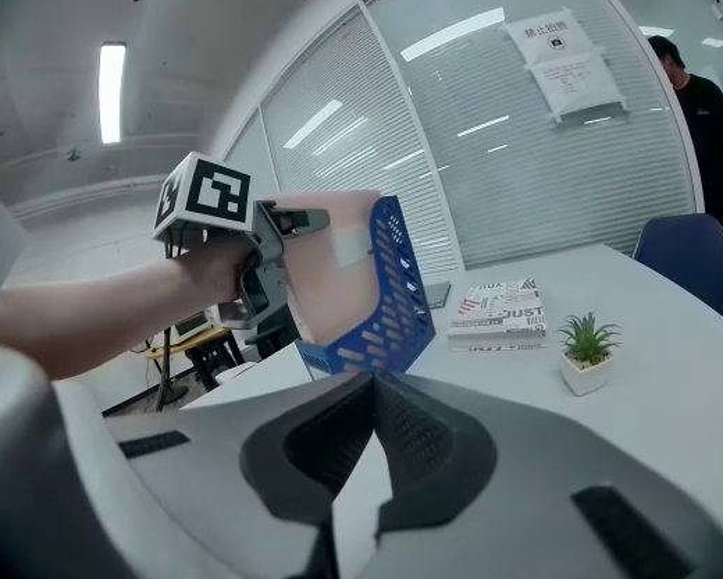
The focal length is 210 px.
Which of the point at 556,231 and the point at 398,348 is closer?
the point at 398,348

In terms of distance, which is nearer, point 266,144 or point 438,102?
point 438,102

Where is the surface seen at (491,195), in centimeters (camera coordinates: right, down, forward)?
(51.5, -36.6, 69.6)

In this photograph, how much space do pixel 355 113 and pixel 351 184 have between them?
0.386 m

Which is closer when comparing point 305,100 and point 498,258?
point 498,258

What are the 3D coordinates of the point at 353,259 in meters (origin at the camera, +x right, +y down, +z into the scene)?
(-0.012, -0.046, 0.320)

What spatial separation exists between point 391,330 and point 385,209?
211 mm

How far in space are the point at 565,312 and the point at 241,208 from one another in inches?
20.68

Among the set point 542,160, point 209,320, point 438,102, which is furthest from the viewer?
point 209,320

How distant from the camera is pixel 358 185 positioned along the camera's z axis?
1.025 m

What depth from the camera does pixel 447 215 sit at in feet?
2.649

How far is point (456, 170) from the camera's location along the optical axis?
2.410 ft

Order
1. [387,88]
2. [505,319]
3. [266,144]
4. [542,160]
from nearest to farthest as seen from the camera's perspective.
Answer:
[505,319]
[542,160]
[387,88]
[266,144]

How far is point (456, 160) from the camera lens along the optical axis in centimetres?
72.0

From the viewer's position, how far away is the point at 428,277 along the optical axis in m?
0.917

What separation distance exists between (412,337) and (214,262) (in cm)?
32.3

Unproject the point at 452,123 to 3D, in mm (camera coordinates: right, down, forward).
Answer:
(372, -679, 665)

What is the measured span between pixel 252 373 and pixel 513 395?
57.4 cm

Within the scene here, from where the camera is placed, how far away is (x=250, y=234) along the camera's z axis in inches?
6.82

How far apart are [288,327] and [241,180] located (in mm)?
1029

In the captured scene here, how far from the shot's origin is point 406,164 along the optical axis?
84.1 centimetres

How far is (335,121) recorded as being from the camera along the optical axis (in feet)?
3.153

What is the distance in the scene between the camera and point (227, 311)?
210 millimetres
